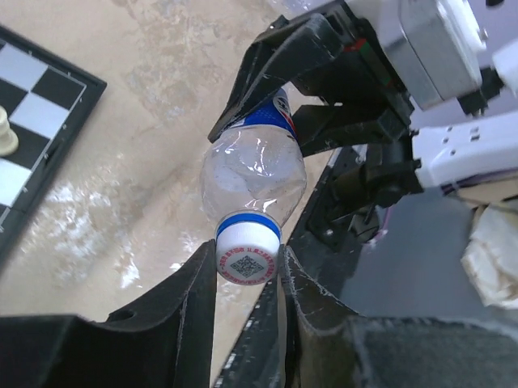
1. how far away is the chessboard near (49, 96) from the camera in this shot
From the viewpoint of this photo, the chessboard near (49, 96) is 0.301 m away.
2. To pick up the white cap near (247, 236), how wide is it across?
Side to side, the width of the white cap near (247, 236) is about 0.026 m.
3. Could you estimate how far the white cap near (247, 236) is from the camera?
The camera is separated from the white cap near (247, 236) by 0.131 m.
